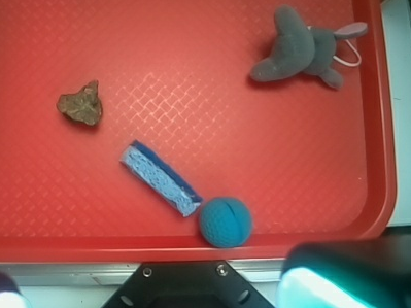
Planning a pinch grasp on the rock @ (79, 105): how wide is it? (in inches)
About 1.1 inches across.
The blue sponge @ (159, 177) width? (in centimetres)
2.0 centimetres
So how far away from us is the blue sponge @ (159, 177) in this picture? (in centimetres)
About 25.5 centimetres.
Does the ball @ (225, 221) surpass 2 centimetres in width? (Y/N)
Y
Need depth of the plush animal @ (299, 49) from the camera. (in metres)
It's about 0.245 metres away.
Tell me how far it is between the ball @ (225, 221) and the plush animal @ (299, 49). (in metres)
They're about 0.138 metres apart.
